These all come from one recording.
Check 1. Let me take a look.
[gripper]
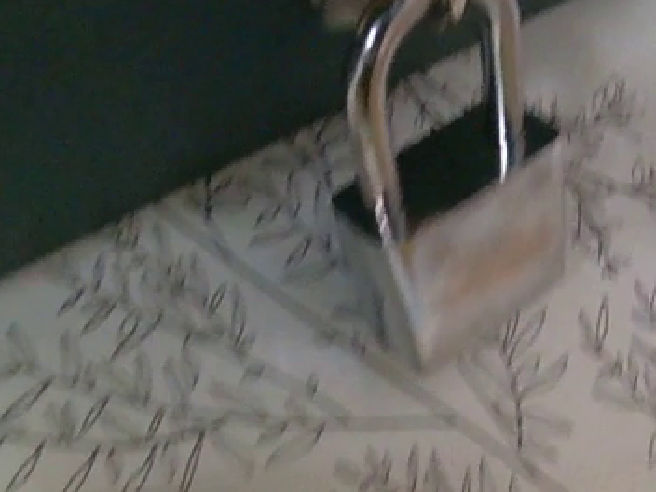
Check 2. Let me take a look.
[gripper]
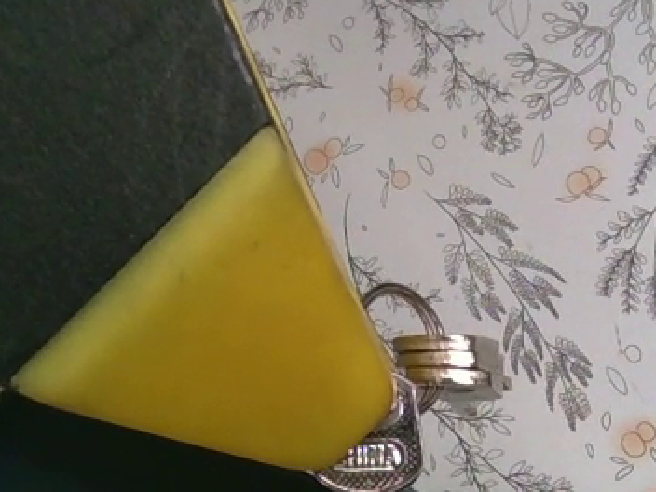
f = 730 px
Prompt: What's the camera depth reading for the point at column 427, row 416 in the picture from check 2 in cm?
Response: Roughly 28.0 centimeters.

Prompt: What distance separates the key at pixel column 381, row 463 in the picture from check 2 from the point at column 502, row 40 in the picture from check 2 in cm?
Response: Looks like 25.9 centimeters.

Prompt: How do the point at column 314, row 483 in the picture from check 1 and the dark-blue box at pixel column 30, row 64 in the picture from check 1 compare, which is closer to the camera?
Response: The dark-blue box at pixel column 30, row 64 in the picture from check 1 is in front.

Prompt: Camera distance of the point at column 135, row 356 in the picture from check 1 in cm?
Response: The point at column 135, row 356 in the picture from check 1 sits about 10.3 centimeters away.

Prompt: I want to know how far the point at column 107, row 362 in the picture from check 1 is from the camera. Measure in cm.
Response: Around 10.2 centimeters.

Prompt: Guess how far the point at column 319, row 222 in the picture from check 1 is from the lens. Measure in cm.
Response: The camera is 11.2 centimeters from the point at column 319, row 222 in the picture from check 1.

